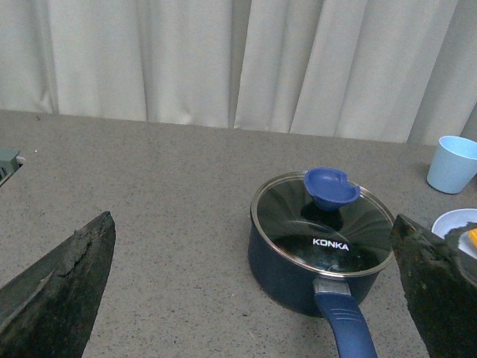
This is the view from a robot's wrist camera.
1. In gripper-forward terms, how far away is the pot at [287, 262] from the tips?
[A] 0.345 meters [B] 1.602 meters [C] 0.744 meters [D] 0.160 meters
D
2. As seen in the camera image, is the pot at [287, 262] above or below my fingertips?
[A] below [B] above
A
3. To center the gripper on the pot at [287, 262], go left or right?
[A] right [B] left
A
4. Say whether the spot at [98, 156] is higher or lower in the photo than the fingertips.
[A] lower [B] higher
B
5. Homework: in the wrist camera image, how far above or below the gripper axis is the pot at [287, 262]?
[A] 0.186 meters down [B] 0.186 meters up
A
